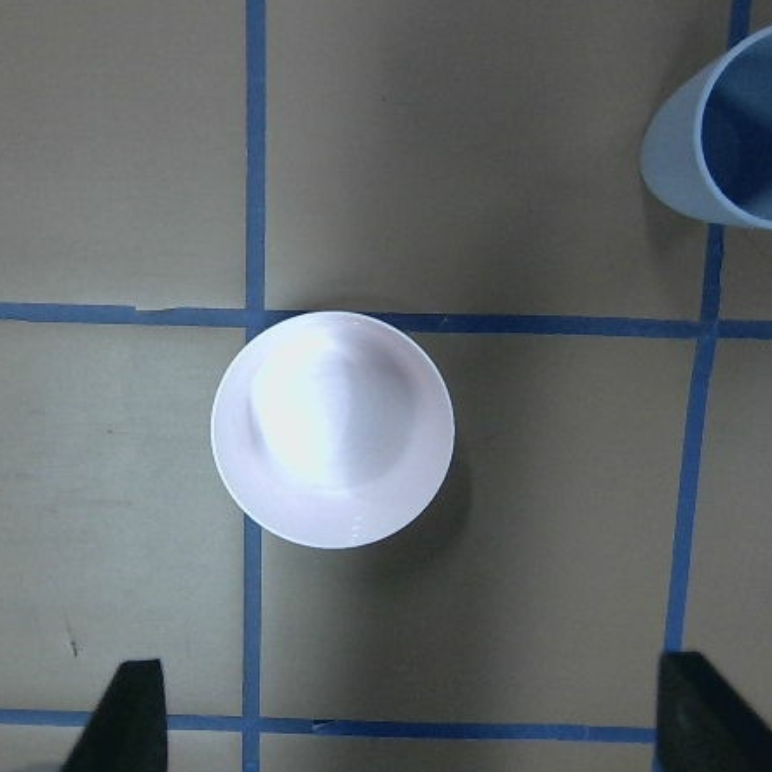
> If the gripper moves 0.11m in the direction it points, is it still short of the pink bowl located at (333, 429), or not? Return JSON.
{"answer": true}
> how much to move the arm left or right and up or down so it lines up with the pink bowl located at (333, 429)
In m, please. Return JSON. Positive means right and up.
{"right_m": -0.018, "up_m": 0.003}
